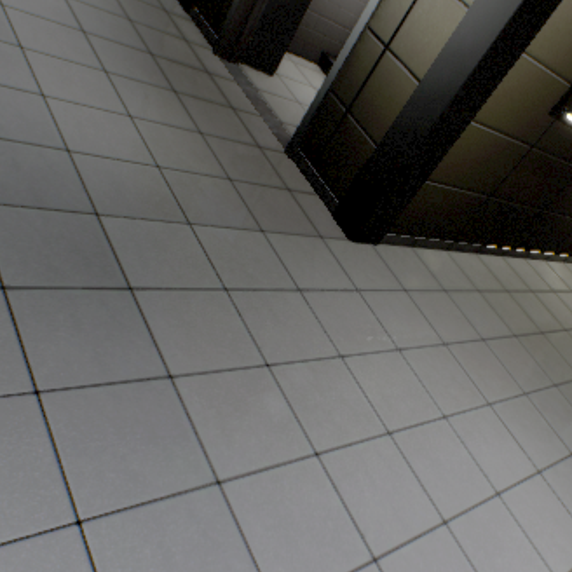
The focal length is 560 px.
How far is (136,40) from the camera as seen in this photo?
15.3ft

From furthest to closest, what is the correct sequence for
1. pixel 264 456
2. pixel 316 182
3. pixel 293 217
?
pixel 316 182, pixel 293 217, pixel 264 456

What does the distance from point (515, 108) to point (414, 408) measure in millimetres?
2237

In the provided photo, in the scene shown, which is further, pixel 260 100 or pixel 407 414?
pixel 260 100

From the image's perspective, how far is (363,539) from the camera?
2.20 m

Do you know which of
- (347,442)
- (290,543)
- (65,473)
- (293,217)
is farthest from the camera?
(293,217)

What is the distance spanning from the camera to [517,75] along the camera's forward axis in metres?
3.51

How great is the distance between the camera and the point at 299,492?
7.34 feet

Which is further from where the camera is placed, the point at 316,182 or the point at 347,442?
the point at 316,182

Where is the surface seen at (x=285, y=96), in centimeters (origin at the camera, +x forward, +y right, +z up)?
(551, 3, 179)

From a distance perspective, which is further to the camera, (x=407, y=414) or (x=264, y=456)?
(x=407, y=414)

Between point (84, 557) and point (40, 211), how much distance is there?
63.3 inches

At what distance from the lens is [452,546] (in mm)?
2387

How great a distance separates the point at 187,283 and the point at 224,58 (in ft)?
10.6

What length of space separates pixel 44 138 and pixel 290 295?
4.93ft

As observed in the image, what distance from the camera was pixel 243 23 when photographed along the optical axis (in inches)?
204

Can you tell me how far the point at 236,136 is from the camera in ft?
14.2

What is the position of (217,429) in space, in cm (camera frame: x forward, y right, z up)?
(229, -27, -59)

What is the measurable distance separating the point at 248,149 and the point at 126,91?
2.87ft

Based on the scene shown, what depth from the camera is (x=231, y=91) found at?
491 centimetres

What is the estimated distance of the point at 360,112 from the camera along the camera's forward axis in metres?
4.01

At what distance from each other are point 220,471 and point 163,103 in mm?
2847

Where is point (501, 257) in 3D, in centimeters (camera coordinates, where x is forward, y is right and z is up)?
(543, 220, 29)
